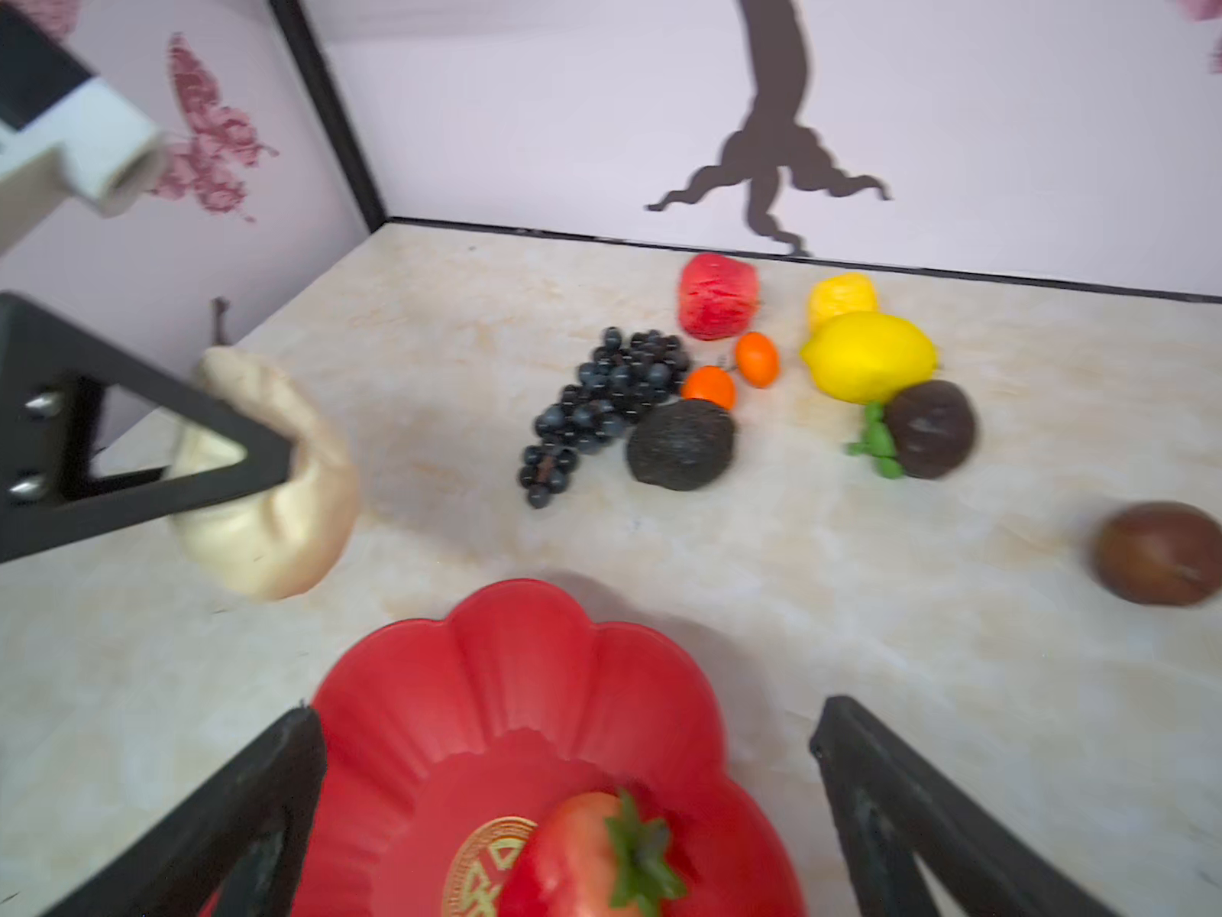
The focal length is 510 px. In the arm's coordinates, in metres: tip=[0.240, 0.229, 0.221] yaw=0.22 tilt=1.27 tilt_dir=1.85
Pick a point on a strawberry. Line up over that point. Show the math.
Strawberry: at (578, 857)
Spot straight below the gripper: (647, 884)
Error right in the picture ≈ -0.026 m
Error up in the picture ≈ 0.008 m
Picture right, in the arm's axes = (cos(yaw), sin(yaw)) = (cos(0.22), sin(0.22)) = (0.976, 0.218)
Picture up, in the arm's axes = (-sin(yaw), cos(yaw)) = (-0.218, 0.976)
Move = error right · picture right + error up · picture up = -0.026 · (0.976, 0.218) + 0.008 · (-0.218, 0.976) = (-0.027, 0.002) m
New position = tip + move = (0.240, 0.229) + (-0.027, 0.002) = (0.213, 0.231) m
Length of the move = √((-0.027)² + 0.002²) = 0.027 m
Lined up already (within 0.02 m)? 0.027 ≥ 0.02, so no
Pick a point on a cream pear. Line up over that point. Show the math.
Cream pear: at (285, 540)
Spot straight below the gripper: (647, 884)
Error right in the picture ≈ -0.110 m
Error up in the picture ≈ 0.075 m
Picture right, in the arm's axes = (cos(yaw), sin(yaw)) = (cos(0.22), sin(0.22)) = (0.976, 0.218)
Picture up, in the arm's axes = (-sin(yaw), cos(yaw)) = (-0.218, 0.976)
Move = error right · picture right + error up · picture up = -0.110 · (0.976, 0.218) + 0.075 · (-0.218, 0.976) = (-0.124, 0.049) m
New position = tip + move = (0.240, 0.229) + (-0.124, 0.049) = (0.116, 0.278) m
Length of the move = √((-0.124)² + 0.049²) = 0.133 m
Lined up already (within 0.02 m)? 0.133 ≥ 0.02, so no
